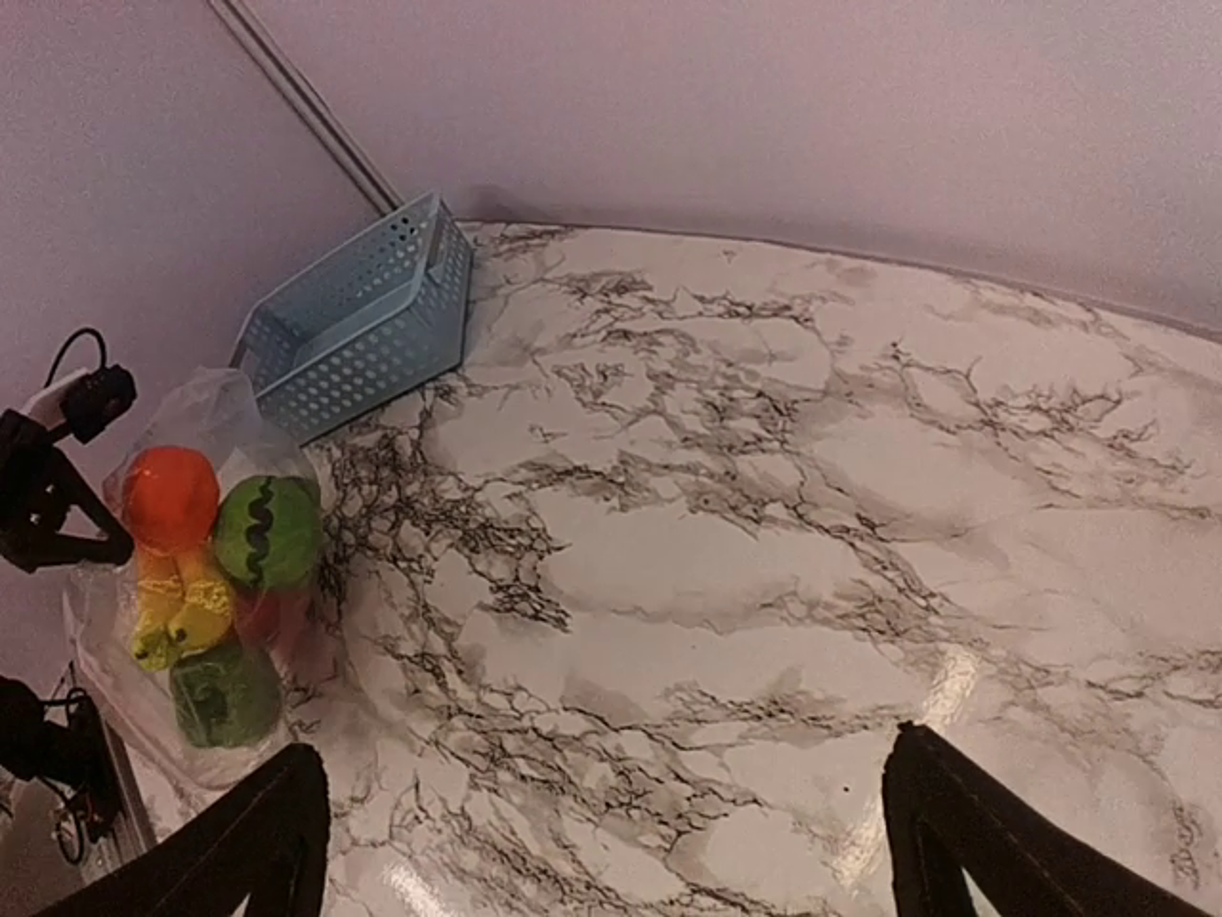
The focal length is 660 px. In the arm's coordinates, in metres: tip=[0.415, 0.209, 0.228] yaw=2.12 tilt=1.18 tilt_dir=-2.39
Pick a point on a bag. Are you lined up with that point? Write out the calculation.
Bag: at (184, 635)
Where the gripper would land if lowered vertically: (809, 847)
Gap right in the picture ≈ -0.301 m
Gap up in the picture ≈ 0.101 m
Picture right, in the arm's axes = (cos(yaw), sin(yaw)) = (cos(2.12), sin(2.12)) = (-0.522, 0.853)
Picture up, in the arm's axes = (-sin(yaw), cos(yaw)) = (-0.853, -0.522)
Move = gap right * picture right + gap up * picture up = -0.301 * (-0.522, 0.853) + 0.101 * (-0.853, -0.522) = (0.071, -0.309) m
New position = tip + move = (0.415, 0.209) + (0.071, -0.309) = (0.486, -0.100) m
Length of the move = sqrt(0.071^2 + (-0.309)^2) = 0.317 m
Lined up (within 0.02 m)? 0.317 >= 0.02, so no
